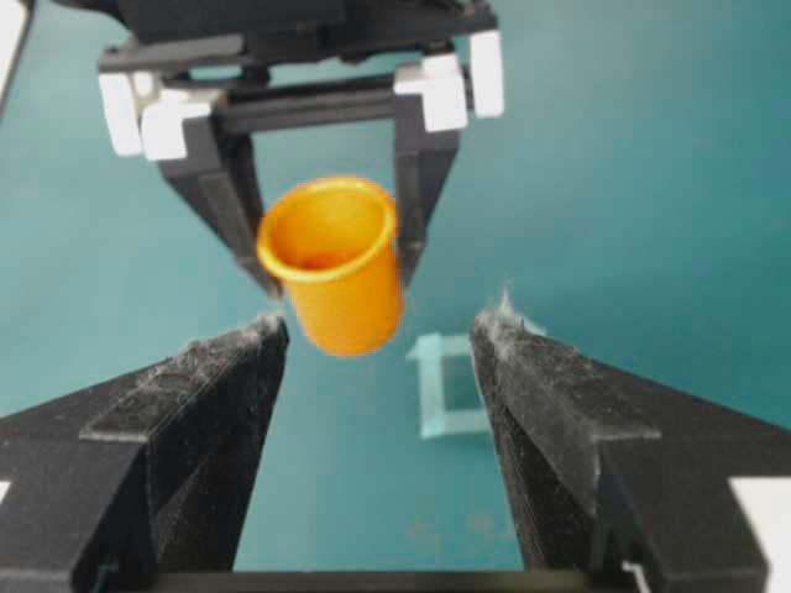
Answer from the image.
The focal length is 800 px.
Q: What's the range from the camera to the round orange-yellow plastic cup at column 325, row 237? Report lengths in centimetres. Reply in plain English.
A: The round orange-yellow plastic cup at column 325, row 237 has a depth from the camera of 36.4 cm.
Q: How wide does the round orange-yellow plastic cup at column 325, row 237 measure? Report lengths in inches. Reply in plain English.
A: The round orange-yellow plastic cup at column 325, row 237 is roughly 2.1 in across.
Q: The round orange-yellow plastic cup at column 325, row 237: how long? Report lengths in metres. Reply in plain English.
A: In the real world, the longest dimension of the round orange-yellow plastic cup at column 325, row 237 is about 0.077 m.
